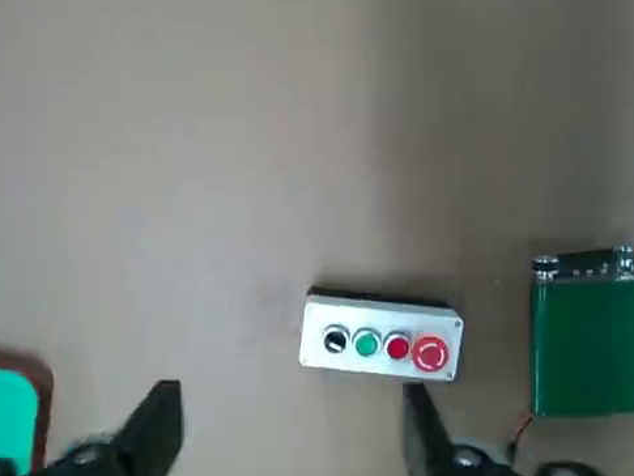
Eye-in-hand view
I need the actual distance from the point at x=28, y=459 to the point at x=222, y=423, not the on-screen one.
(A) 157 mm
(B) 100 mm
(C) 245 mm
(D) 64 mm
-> C
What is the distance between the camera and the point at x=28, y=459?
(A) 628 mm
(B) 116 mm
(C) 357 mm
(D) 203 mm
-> A
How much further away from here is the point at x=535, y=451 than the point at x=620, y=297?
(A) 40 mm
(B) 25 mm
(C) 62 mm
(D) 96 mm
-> D
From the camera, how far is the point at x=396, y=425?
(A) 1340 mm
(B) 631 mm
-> B
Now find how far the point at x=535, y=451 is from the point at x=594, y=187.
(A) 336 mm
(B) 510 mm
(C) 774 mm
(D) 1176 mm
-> A
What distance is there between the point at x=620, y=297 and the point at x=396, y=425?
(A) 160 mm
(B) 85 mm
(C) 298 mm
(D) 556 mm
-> C
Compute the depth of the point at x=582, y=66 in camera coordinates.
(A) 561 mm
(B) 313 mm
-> A
